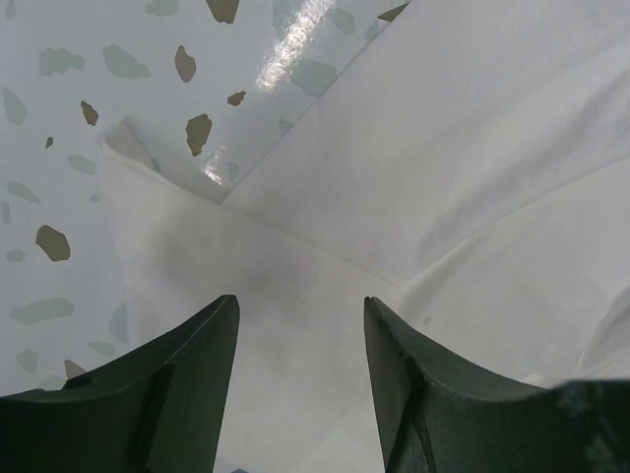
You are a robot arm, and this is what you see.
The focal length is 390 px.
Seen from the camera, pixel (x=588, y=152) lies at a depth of 194 millimeters.
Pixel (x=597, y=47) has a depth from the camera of 178 millimeters.
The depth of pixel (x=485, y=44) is 173 millimeters.
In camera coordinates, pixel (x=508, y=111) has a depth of 184 millimeters.
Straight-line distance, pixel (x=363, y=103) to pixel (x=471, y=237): 90 millimeters.
